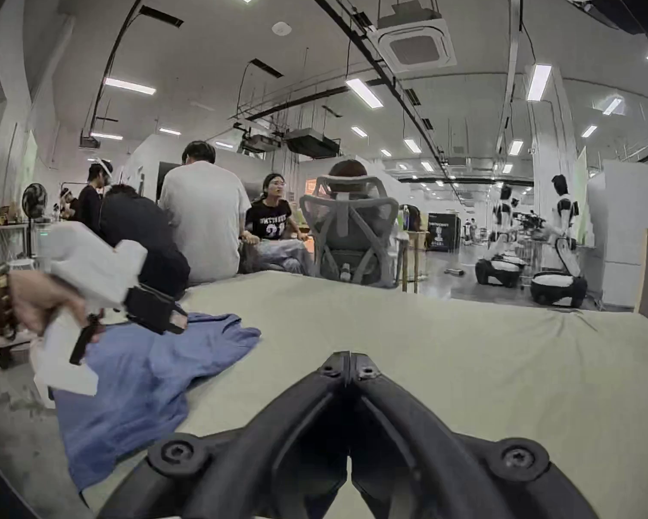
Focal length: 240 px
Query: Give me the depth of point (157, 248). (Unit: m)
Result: The z-distance from the camera to point (157, 248) is 0.76 m.
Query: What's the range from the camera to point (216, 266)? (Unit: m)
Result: Judging by eye, point (216, 266) is 1.19 m from the camera.
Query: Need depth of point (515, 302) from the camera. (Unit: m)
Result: In this image, the depth of point (515, 302) is roughly 2.34 m.
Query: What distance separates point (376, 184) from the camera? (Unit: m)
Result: Point (376, 184) appears at a camera distance of 1.08 m.
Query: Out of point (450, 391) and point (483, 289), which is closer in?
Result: Weighing point (450, 391) against point (483, 289) for camera distance, the nearer is point (450, 391).
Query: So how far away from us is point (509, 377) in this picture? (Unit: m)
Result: Measured from the camera, point (509, 377) is 0.38 m away.
